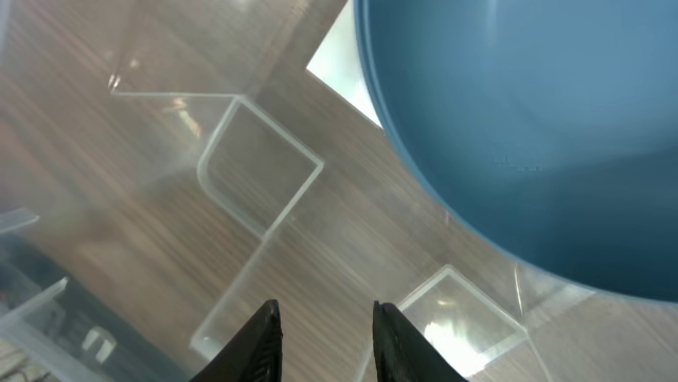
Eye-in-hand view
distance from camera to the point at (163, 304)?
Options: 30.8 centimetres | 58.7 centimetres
30.8 centimetres
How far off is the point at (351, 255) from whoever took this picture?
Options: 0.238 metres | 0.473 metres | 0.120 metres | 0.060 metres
0.238 metres
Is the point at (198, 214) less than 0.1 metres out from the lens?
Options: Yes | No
No
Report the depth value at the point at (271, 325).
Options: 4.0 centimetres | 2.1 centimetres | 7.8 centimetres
7.8 centimetres
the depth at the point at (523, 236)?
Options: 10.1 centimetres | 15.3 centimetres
15.3 centimetres
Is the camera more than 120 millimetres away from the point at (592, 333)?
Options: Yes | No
Yes
